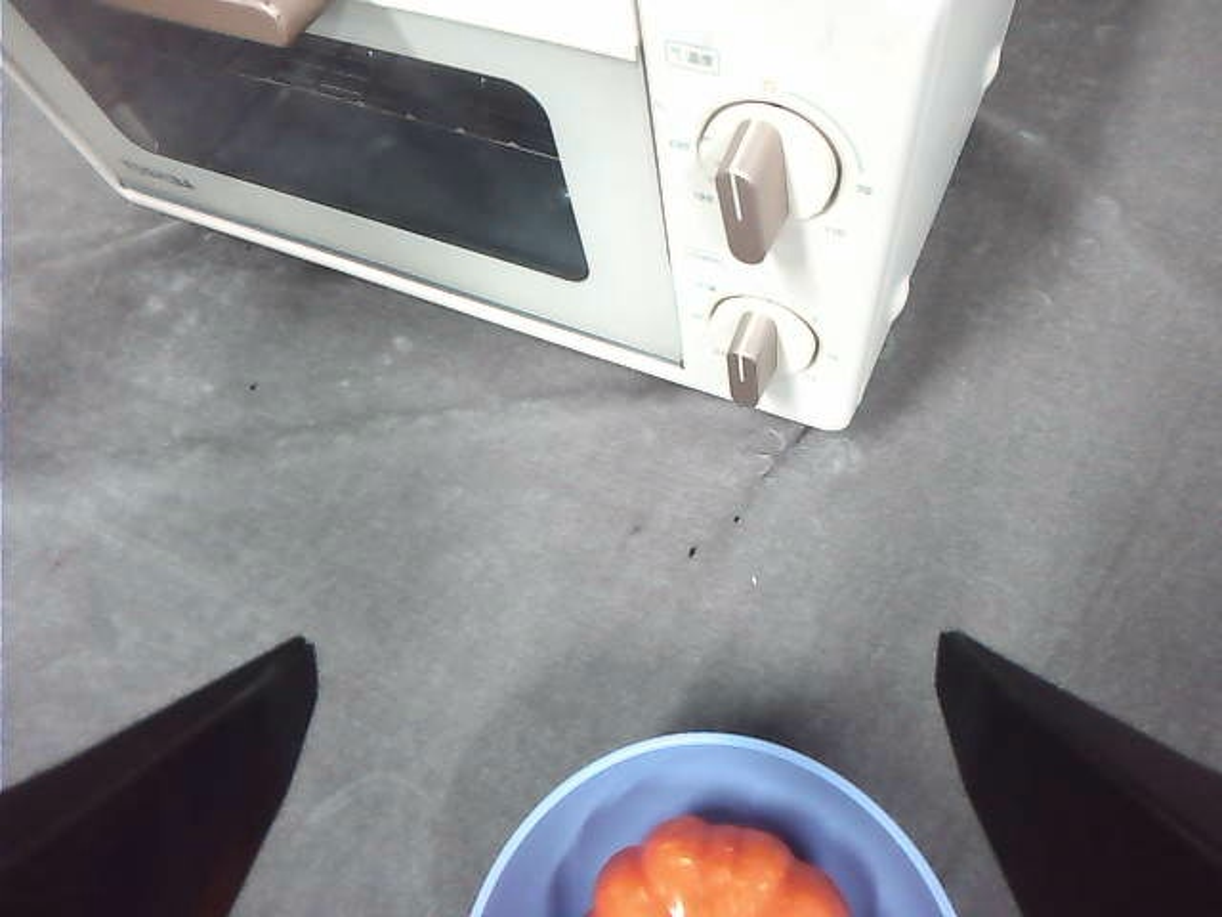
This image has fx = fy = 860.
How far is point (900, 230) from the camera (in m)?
0.223
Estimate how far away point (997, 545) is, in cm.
31.8
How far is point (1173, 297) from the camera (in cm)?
35.5
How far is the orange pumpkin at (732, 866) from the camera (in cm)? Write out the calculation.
Actual span ~ 5.7 cm
Edge pixels: (606, 866), (812, 866)
Span in the image = 812 - 606 = 206 px
Distance = focal length * actual span / span in the image = 860 * 5.7 / 206 = 23.8 cm
